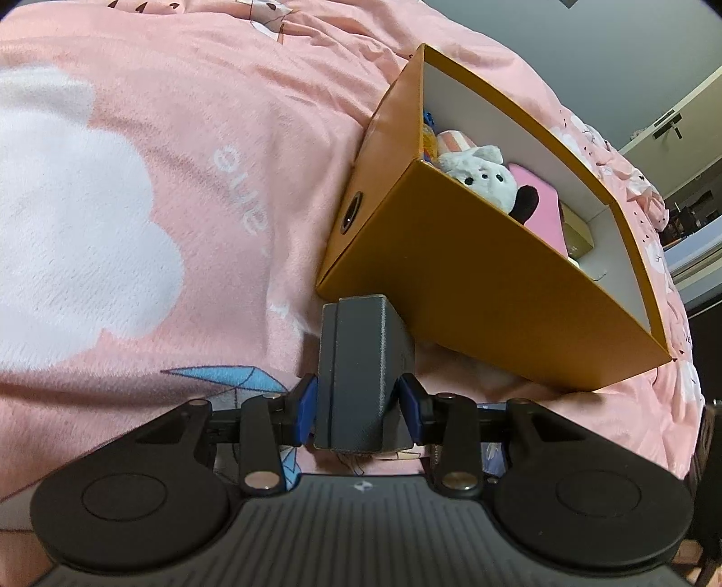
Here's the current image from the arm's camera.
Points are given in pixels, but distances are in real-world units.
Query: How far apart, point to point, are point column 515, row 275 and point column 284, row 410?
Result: 0.127 m.
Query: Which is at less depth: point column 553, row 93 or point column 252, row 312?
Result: Point column 252, row 312.
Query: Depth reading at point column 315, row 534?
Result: 0.046 m.
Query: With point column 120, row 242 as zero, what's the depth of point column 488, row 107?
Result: 0.179 m.
